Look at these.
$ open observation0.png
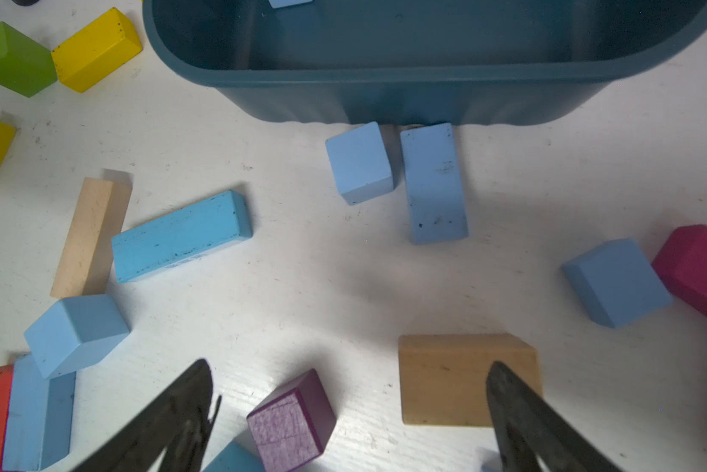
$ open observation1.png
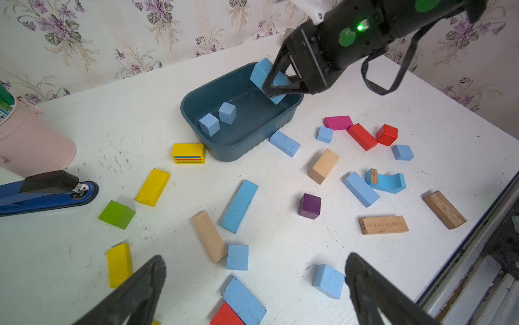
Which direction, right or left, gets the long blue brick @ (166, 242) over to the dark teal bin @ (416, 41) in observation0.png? right
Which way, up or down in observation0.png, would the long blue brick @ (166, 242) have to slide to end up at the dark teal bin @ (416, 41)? up
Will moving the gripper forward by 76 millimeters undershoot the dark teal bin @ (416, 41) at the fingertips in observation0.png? yes
